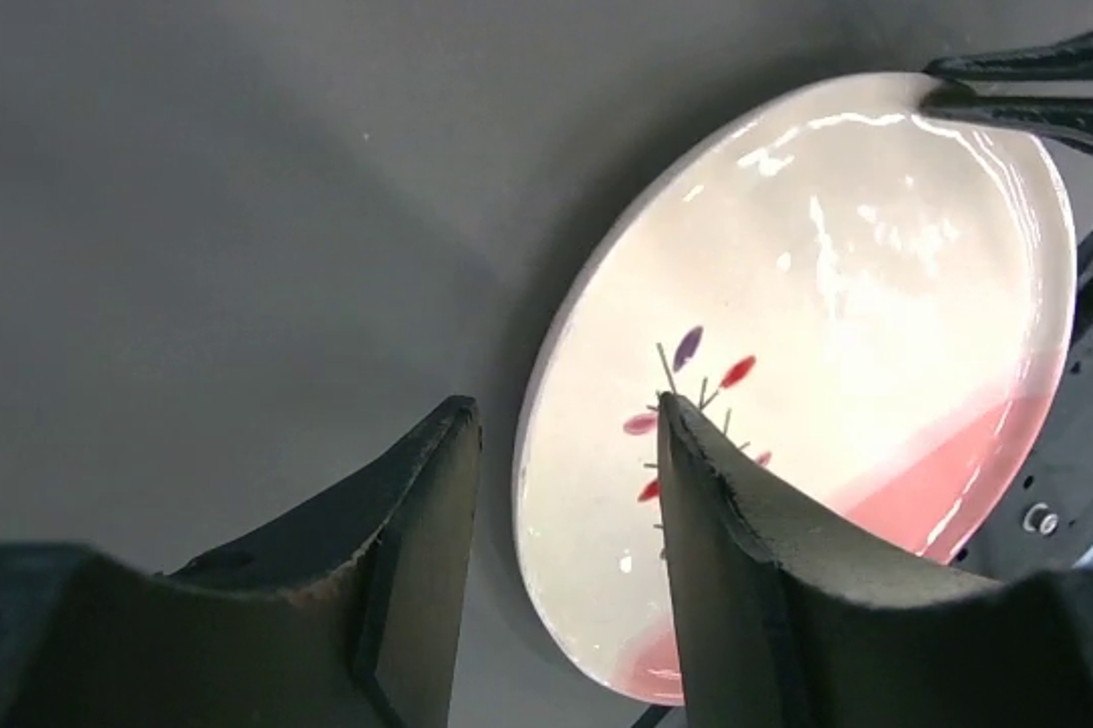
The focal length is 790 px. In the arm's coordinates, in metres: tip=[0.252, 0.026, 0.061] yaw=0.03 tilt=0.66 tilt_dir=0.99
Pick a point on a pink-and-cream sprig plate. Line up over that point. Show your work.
Pink-and-cream sprig plate: at (854, 295)
Where the gripper would land: (483, 331)
Error right in the image ≈ 0.116 m
Error up in the image ≈ -0.007 m, ignoring height (the point only appears above the landing spot because of the viewpoint)
Image right, in the arm's axes = (cos(yaw), sin(yaw)) = (cos(0.03), sin(0.03)) = (1.000, 0.030)
Image up, in the arm's axes = (-sin(yaw), cos(yaw)) = (-0.030, 1.000)
Move = error right · image right + error up · image up = 0.116 · (1.000, 0.030) + (-0.007) · (-0.030, 1.000) = (0.116, -0.004) m
Target = tip + move = (0.252, 0.026) + (0.116, -0.004) = (0.368, 0.022) m
Length of the move = √(0.116² + (-0.004)²) = 0.116 m
Already lined up (within 0.02 m)? 0.116 ≥ 0.02, so no
